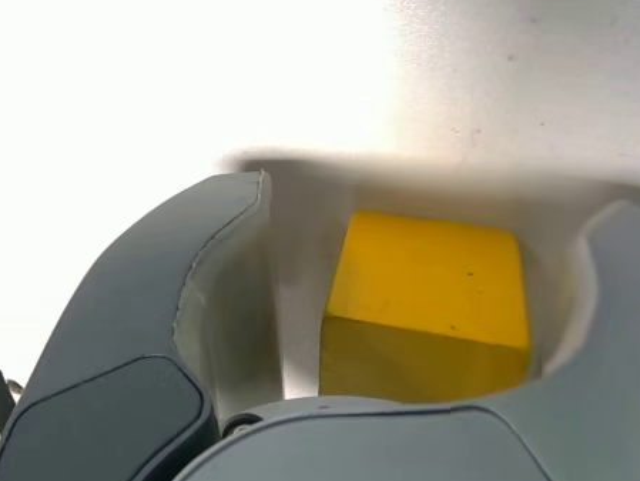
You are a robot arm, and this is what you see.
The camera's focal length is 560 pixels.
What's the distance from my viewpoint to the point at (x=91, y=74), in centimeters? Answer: about 13.7 centimeters
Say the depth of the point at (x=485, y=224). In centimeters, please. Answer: about 13.9 centimeters
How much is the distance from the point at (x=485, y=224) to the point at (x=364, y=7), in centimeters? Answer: about 5.9 centimeters
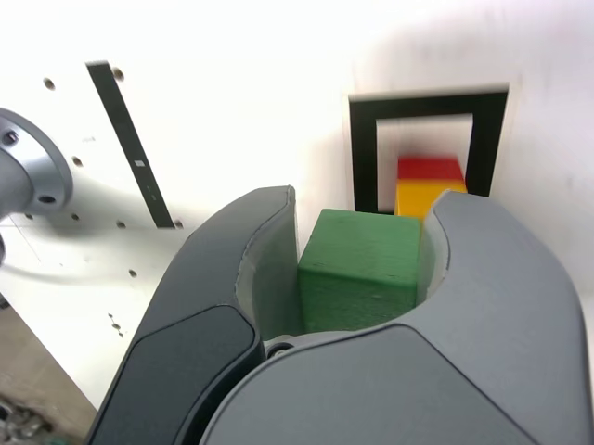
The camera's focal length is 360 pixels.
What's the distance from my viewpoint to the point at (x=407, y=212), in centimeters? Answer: about 20.1 centimeters
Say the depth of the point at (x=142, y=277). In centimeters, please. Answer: about 39.5 centimeters
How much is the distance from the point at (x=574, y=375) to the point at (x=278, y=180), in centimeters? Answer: about 24.9 centimeters
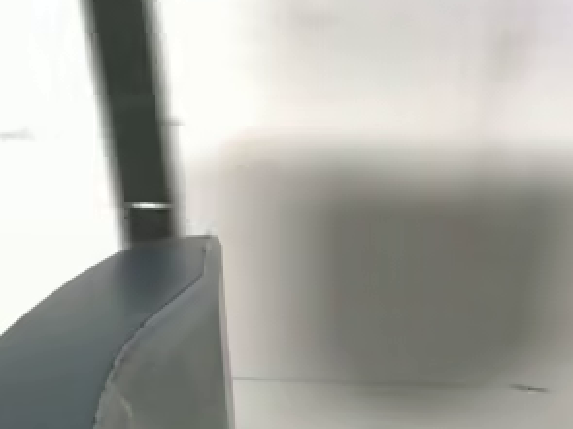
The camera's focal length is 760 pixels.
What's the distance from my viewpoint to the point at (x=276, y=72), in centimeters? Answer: about 21.9 centimeters
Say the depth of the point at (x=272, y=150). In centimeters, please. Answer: about 22.8 centimeters
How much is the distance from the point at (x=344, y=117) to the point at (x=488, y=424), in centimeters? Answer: about 12.6 centimeters
